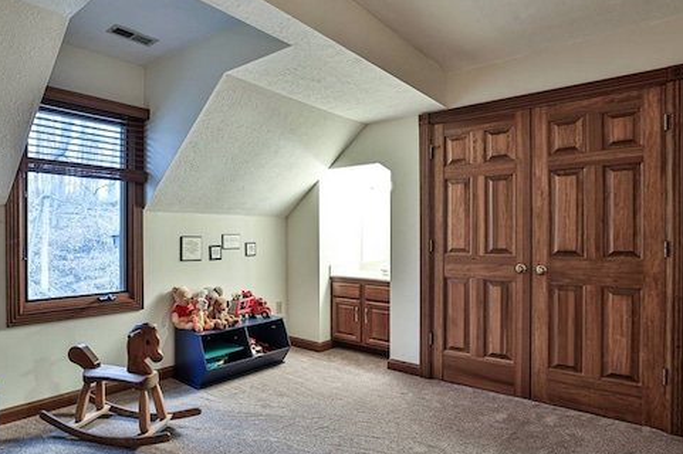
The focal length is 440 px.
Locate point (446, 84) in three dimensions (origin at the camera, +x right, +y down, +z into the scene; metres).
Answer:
(0.81, -1.11, 3.61)

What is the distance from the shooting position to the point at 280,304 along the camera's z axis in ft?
15.2

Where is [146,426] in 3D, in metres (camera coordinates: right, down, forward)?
(-1.11, 1.14, 2.39)

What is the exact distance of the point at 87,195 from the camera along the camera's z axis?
3.11 metres

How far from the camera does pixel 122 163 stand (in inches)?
130

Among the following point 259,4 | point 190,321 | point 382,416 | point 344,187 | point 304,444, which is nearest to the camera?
point 259,4

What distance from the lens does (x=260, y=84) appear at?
308 cm

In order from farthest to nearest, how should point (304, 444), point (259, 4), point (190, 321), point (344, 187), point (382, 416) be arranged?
point (344, 187), point (190, 321), point (382, 416), point (304, 444), point (259, 4)

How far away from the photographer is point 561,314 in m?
3.17

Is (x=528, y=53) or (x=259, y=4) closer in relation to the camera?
(x=259, y=4)

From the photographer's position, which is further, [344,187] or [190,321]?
[344,187]

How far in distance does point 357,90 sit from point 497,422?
2.38 metres

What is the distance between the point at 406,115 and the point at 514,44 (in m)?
0.97

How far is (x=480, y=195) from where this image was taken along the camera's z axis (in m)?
3.47

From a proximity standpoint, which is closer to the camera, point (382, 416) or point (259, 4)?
point (259, 4)

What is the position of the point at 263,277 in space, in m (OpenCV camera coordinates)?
(-0.81, 0.52, 4.45)

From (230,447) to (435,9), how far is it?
8.93 feet

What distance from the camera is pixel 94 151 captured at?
3128mm

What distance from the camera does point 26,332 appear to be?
266 centimetres

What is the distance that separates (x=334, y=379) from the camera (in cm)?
359

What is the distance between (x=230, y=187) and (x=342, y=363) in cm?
189

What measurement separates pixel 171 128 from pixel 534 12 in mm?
2468

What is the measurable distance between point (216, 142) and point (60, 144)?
3.51 ft
